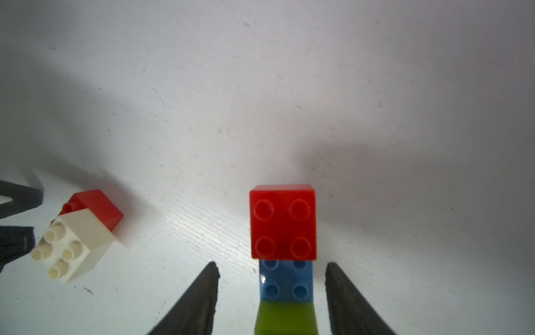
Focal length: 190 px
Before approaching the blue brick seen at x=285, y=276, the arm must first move 0.4 inches right and 0.4 inches down.
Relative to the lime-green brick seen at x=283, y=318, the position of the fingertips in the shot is higher.
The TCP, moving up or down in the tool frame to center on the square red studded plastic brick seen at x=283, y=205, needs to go 1.4 inches up.
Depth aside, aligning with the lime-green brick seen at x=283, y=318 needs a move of 0.3 inches right and 0.8 inches down.
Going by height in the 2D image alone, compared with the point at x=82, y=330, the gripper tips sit higher.
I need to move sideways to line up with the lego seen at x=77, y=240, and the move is 5.0 inches left.
